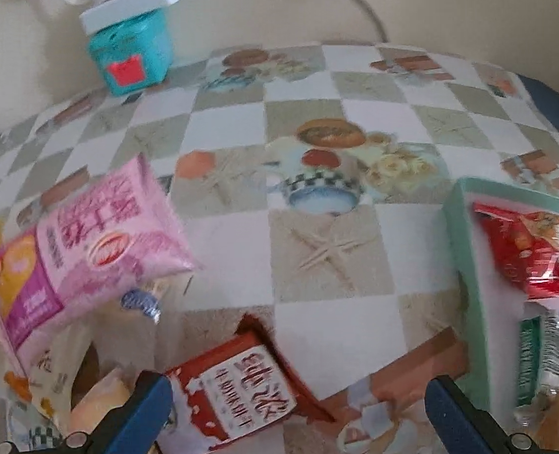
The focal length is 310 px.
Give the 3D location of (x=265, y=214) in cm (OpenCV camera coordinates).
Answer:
(-0.9, -0.8, 18.8)

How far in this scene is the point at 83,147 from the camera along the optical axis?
0.26 metres

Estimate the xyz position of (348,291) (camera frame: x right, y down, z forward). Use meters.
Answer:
(0.037, 0.034, 0.157)

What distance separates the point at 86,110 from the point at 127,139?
13.2 cm

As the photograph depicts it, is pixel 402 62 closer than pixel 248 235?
No

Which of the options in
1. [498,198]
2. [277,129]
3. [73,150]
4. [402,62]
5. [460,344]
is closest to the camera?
[460,344]

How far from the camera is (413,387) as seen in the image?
125 mm

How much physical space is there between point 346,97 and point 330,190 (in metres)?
0.12

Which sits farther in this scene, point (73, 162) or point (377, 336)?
point (73, 162)

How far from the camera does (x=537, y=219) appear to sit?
0.439 feet

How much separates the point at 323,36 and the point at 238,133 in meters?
0.22

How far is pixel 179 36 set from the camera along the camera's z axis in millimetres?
324

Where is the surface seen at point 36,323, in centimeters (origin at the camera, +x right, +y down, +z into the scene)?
(-9.7, 3.2, 8.8)

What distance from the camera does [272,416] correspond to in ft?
0.34

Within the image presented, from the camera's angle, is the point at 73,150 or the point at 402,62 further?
the point at 402,62

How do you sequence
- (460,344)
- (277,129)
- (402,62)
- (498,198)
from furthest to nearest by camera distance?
(402,62), (277,129), (498,198), (460,344)

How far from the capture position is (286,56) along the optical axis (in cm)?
31.6

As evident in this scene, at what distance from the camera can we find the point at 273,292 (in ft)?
0.52

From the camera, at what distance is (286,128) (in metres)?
0.23

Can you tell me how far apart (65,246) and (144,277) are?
0.04 meters

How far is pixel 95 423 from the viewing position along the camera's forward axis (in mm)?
92

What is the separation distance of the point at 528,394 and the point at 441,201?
13.6 centimetres

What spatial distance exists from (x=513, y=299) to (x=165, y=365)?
20.7cm
